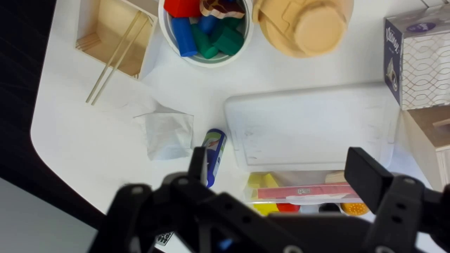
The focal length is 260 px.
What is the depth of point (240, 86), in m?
0.51
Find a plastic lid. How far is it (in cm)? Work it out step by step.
Position in the image: (309, 130)
Edges: (231, 135), (397, 123)
Size in pixels = sqrt((397 - 231)**2 + (135 - 123)**2) = 166 px
Physical size ~ 32.5 cm
Distance from the camera = focal length * physical size / size in pixels = 260 * 32.5 / 166 = 50.9 cm
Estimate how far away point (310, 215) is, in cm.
9.6
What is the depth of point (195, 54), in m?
0.43
